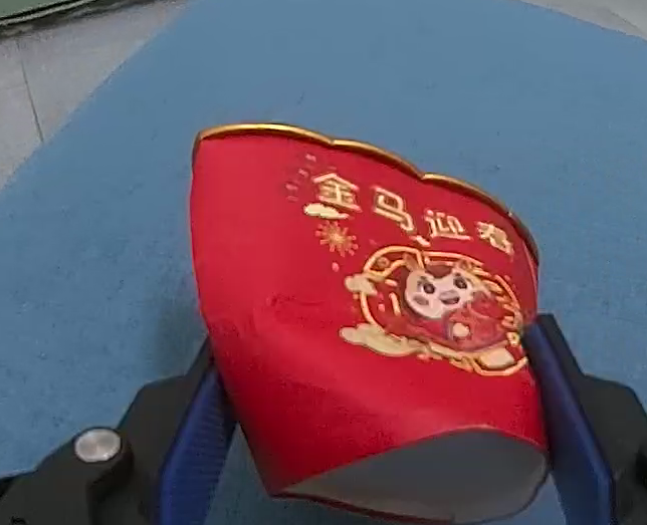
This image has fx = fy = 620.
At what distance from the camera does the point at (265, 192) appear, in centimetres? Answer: 11.8 centimetres.
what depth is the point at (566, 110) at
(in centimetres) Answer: 24.7 centimetres.
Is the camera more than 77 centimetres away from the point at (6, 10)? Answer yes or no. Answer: Yes.
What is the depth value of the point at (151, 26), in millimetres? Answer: 1209 millimetres.
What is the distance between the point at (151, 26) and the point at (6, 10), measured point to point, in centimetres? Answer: 32.5 centimetres.
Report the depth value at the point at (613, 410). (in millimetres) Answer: 83 millimetres.
